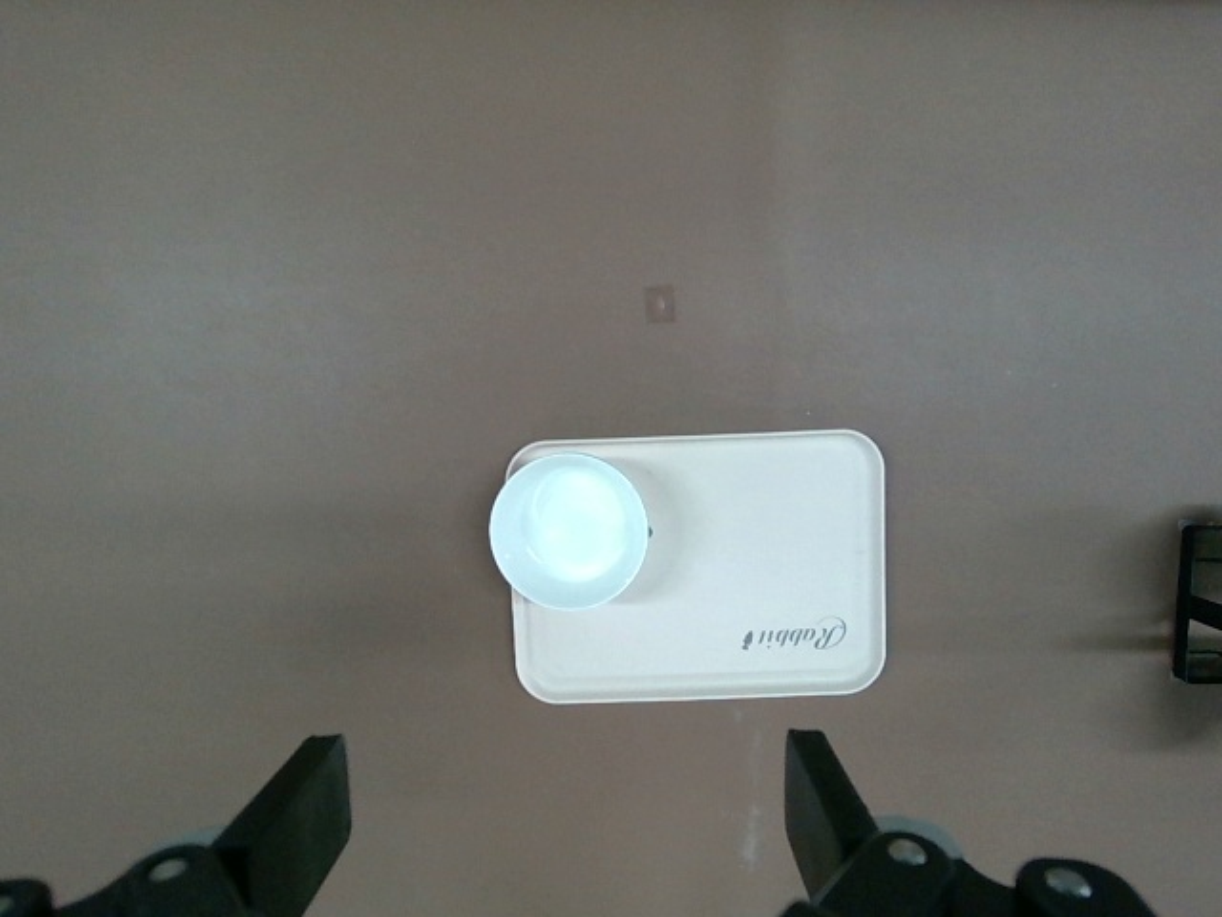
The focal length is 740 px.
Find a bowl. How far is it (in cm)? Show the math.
Pixel: (569, 524)
Edge pixels: (489, 531), (648, 531)
Apparent span = 648 - 489 = 159 px
Physical span ≈ 12.1 cm
Depth = focal length * physical span / apparent span = 740 * 12.1 / 159 = 56.3 cm
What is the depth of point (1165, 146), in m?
0.576
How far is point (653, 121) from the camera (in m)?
0.582
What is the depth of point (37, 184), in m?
0.596
